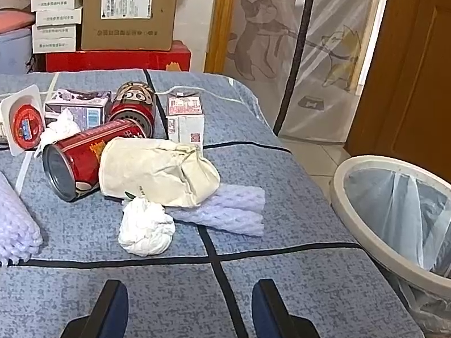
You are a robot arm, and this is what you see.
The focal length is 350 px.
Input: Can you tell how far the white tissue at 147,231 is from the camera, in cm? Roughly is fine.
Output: Around 23 cm.
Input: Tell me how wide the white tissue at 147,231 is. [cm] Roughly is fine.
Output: 4 cm, roughly.
